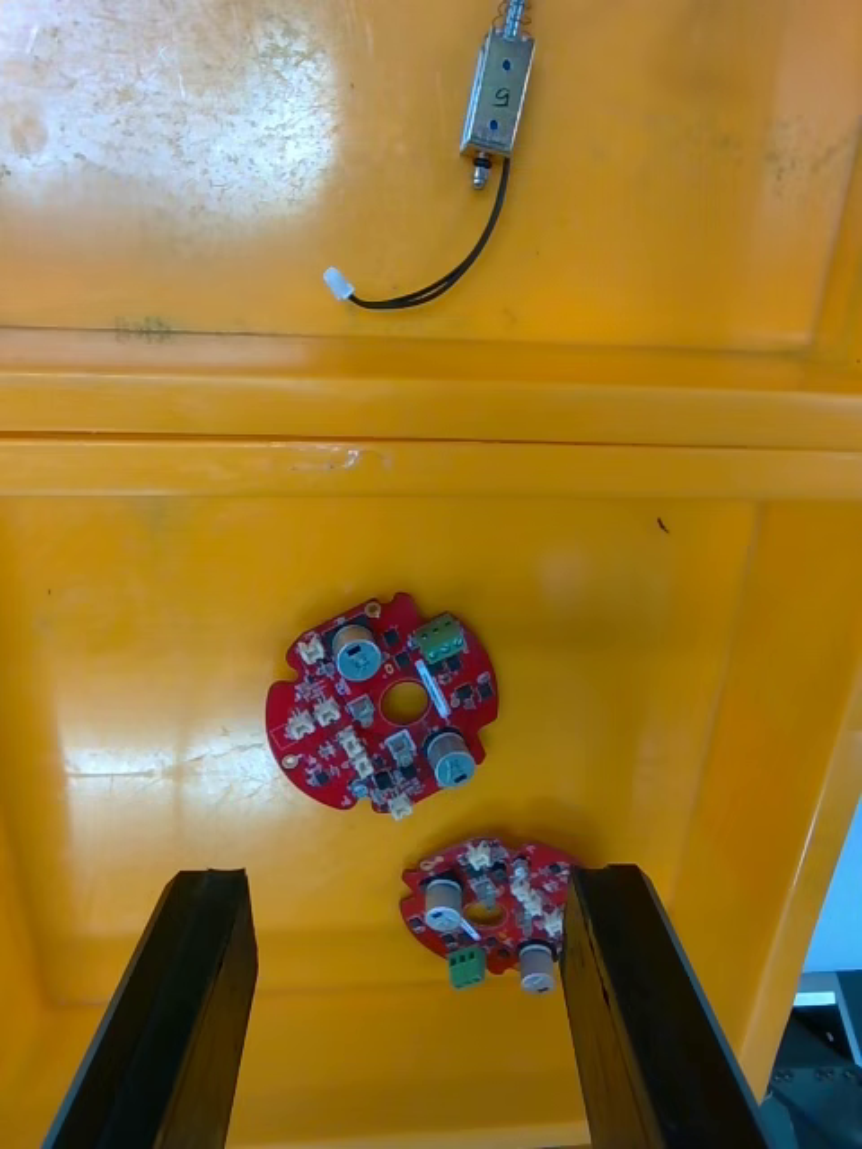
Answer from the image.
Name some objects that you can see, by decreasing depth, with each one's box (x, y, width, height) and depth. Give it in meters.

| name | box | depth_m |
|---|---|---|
| red circuit board | [400, 838, 173, 137] | 0.317 |
| red circuit board | [266, 592, 231, 225] | 0.272 |

